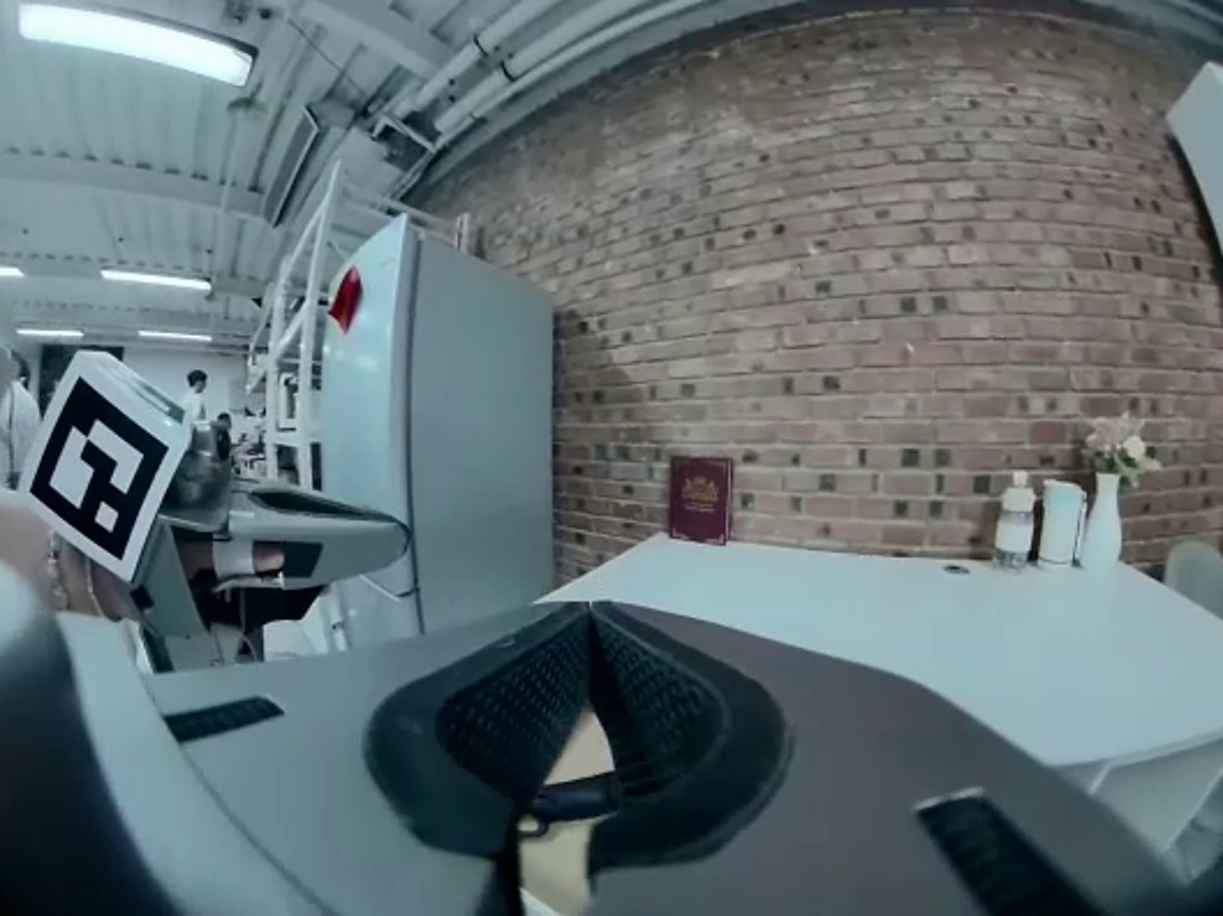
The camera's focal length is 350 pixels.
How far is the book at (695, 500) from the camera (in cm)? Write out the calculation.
Real span ≈ 15.5 cm
Opposite edges: (669, 499), (729, 502)
Span in pixels = √((729 − 669)² + (502 − 499)²) = 60 px
Depth = focal length × real span ÷ span in pixels = 350 × 15.5 ÷ 60 = 90.4 cm
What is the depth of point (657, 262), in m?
0.980
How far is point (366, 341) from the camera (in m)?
0.723
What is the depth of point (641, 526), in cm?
102.0
